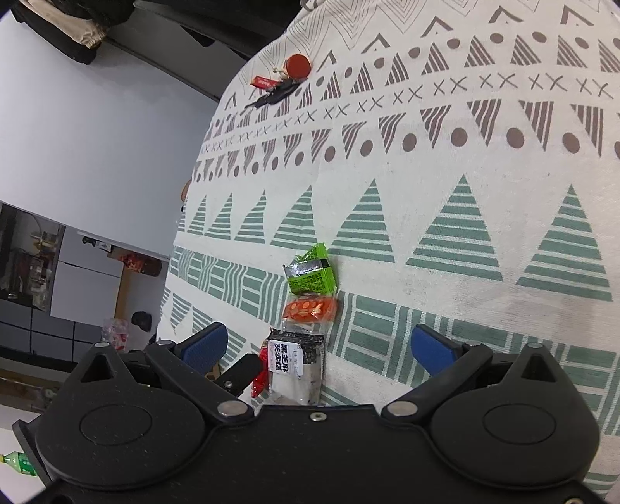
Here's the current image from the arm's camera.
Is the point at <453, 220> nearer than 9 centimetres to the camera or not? no
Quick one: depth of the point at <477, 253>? 16.6 centimetres
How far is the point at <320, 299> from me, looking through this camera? 22.7 centimetres
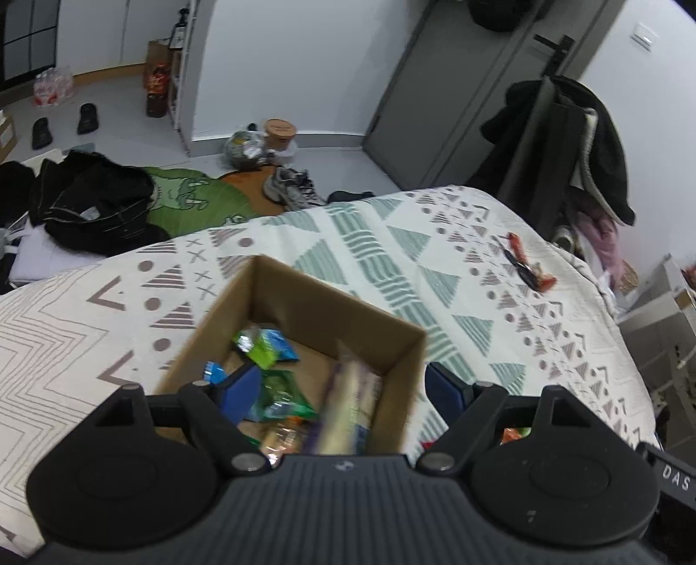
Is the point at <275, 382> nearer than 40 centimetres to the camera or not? yes
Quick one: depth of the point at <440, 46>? 105.2 centimetres
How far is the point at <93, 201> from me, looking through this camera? 58.6 centimetres
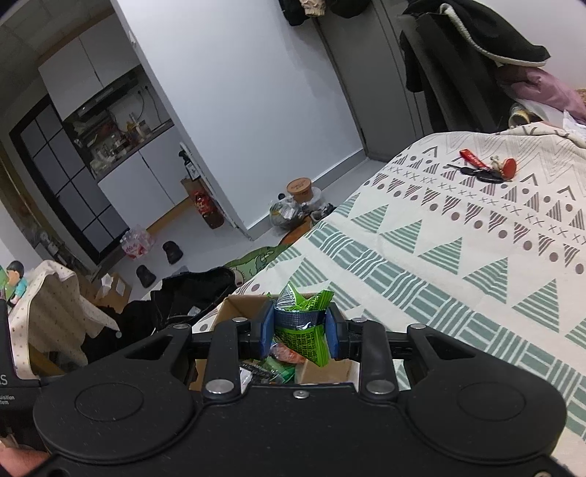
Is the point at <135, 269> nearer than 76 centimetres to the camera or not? no
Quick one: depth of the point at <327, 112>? 142.4 centimetres
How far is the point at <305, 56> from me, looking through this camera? 122.6 centimetres
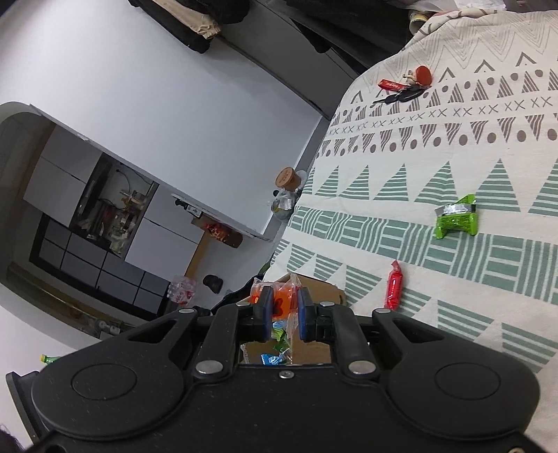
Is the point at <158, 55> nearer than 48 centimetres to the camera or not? no
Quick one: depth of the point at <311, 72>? 126.3 centimetres
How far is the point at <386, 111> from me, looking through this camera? 44.0 centimetres
